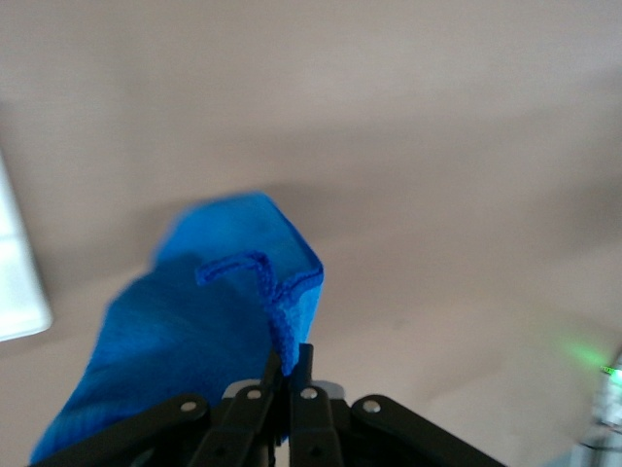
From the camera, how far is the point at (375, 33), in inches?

18.0

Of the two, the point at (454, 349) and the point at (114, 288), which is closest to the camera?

point at (114, 288)

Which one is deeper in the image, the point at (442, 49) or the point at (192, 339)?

point at (442, 49)

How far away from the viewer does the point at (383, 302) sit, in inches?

22.5

